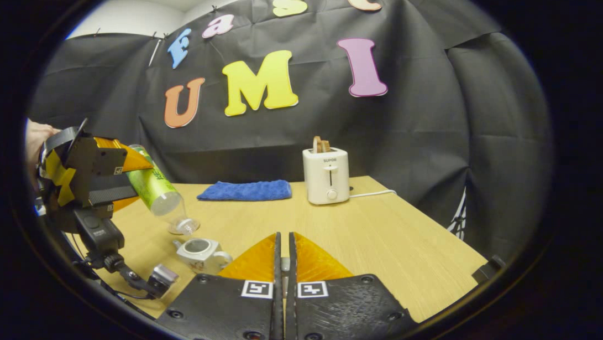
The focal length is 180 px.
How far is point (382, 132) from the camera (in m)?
0.615
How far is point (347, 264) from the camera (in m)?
0.216
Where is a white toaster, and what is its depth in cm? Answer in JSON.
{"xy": [326, 174], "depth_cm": 47.4}
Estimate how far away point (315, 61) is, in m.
0.651
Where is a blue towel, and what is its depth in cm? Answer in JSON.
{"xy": [257, 191], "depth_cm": 63.3}
